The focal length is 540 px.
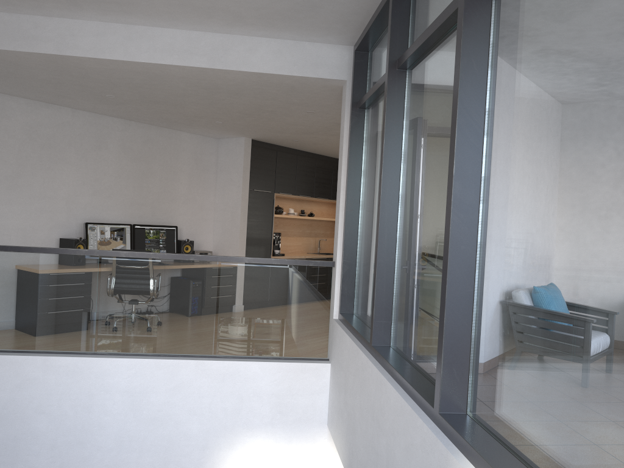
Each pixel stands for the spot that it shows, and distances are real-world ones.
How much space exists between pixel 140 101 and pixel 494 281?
5095 mm

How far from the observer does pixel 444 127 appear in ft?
9.02

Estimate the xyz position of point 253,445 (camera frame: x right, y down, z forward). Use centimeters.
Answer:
(-51, 185, 472)

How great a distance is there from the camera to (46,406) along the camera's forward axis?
451 centimetres

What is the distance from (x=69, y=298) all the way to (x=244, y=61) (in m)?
2.52

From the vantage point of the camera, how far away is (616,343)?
4.60 feet

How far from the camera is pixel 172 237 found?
787 centimetres

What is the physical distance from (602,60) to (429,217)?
4.76ft

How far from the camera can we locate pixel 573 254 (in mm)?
1608

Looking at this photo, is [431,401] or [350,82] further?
[350,82]

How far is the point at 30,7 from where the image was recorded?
4.25 metres

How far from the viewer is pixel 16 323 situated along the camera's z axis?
4.56 m

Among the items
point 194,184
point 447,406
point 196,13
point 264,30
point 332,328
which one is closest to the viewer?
point 447,406

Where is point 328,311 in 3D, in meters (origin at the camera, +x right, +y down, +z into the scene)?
(0.15, 0.70, 4.87)

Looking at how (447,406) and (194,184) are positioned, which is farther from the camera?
(194,184)

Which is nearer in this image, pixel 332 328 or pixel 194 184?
pixel 332 328

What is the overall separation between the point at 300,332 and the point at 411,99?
2.39 meters

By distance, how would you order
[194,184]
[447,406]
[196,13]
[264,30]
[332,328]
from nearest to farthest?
[447,406]
[196,13]
[264,30]
[332,328]
[194,184]

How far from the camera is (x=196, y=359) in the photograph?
4.68 m

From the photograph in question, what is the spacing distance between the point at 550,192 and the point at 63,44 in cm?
416

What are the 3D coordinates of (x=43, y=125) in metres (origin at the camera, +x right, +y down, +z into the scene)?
(-3.23, -1.31, 6.49)

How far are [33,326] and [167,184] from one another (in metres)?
3.69

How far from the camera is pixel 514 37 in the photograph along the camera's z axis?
80.8 inches
